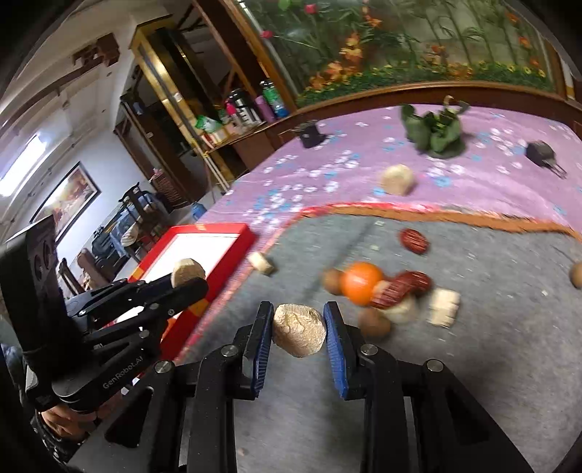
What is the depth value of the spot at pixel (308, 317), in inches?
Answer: 4.2
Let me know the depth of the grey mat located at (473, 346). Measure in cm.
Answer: 10.9
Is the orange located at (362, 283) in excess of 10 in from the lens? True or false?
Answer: False.
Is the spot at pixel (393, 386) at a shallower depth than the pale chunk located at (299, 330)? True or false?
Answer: True.
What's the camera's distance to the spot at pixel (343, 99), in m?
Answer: 1.081
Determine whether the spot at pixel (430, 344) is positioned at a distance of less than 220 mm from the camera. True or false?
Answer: True.
